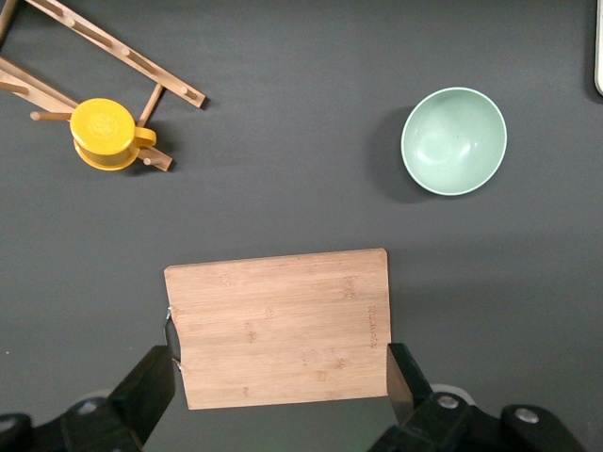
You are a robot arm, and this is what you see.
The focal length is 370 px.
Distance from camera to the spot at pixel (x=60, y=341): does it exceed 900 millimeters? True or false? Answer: false
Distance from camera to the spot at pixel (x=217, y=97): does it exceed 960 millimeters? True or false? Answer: false
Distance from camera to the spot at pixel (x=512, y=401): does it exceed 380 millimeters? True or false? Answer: true
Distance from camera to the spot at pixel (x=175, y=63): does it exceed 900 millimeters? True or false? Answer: false
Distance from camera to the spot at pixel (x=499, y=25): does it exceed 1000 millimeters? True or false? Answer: false
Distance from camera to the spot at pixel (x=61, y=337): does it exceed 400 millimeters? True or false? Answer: true
